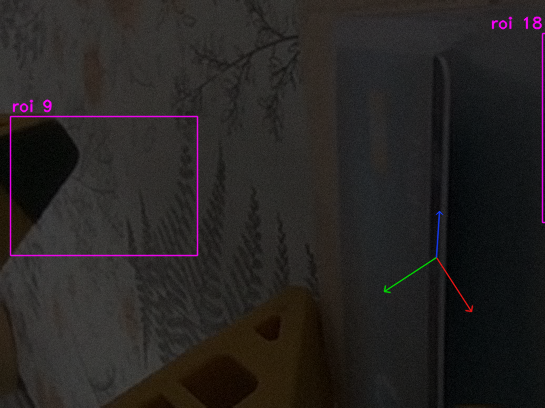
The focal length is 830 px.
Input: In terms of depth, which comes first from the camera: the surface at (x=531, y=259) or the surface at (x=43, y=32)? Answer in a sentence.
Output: Comparing how far the surface at (x=531, y=259) and the surface at (x=43, y=32) are from the camera, the nearer is the surface at (x=531, y=259).
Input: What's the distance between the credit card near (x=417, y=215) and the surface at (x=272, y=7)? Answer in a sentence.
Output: Going straight from the credit card near (x=417, y=215) to the surface at (x=272, y=7) covers 6.5 centimeters.
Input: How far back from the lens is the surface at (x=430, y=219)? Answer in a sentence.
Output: The depth of the surface at (x=430, y=219) is 11.6 centimeters.
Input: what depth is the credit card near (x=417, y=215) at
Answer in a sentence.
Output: The distance from the camera to the credit card near (x=417, y=215) comes out to 11.9 centimeters.
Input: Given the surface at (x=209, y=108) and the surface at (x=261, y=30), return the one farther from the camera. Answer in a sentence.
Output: Comparing the surface at (x=261, y=30) and the surface at (x=209, y=108), the more distant object is the surface at (x=209, y=108).
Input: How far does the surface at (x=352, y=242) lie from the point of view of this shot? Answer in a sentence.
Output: From the lens, the surface at (x=352, y=242) is about 14.4 centimeters away.
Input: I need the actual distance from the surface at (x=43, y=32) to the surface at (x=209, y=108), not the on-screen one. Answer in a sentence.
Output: The segment joining the surface at (x=43, y=32) and the surface at (x=209, y=108) has a length of 16.5 centimeters.
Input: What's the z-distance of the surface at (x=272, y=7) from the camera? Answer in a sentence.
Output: The surface at (x=272, y=7) sits 16.5 centimeters from the camera.
